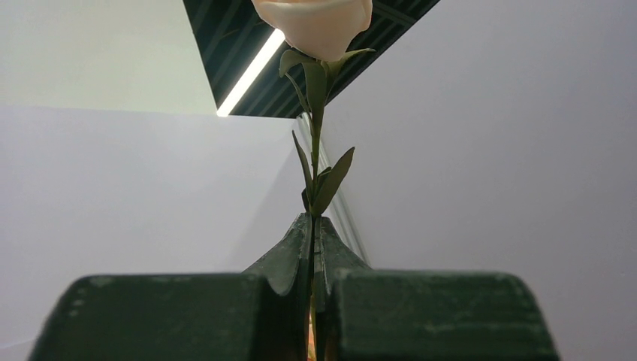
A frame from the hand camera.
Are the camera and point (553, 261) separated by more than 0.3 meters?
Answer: yes
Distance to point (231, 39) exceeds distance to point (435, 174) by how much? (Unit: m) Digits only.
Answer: 1.529
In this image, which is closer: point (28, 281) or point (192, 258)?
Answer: point (28, 281)
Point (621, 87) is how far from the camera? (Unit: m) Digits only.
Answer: 0.443
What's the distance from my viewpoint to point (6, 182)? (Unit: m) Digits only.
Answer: 0.454
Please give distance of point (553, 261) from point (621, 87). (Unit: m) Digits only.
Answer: 0.265
